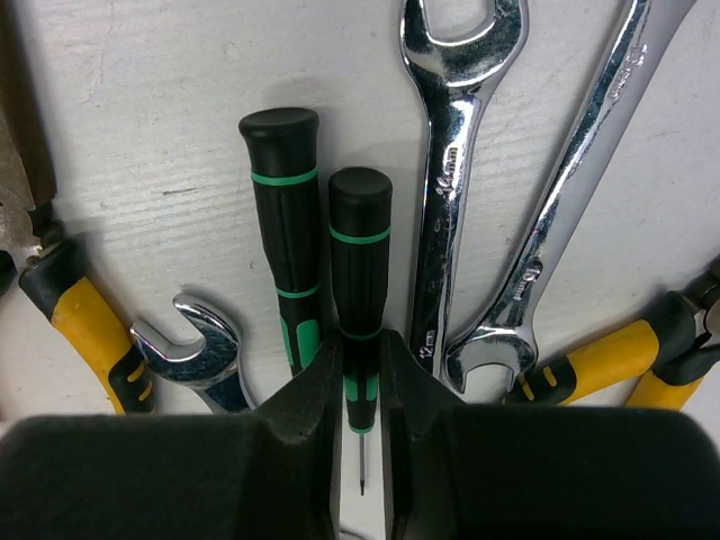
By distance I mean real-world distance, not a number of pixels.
What's the length of the vector from point [188, 395] to point [414, 422]? 0.117 meters.
Camera distance of point [384, 191]? 0.107 meters.
For this image, is point [173, 402] less than 0.1 meters away from the camera? (yes/no) No.
Depth of point [188, 395] from the viewer? 0.162 meters.
farther from camera: point [588, 266] or point [402, 17]? Point [588, 266].
Do you think point [233, 188] or point [414, 422] is closer to the camera? Point [414, 422].
In the actual world, point [588, 266] is how far from point [402, 17]? 0.089 meters.
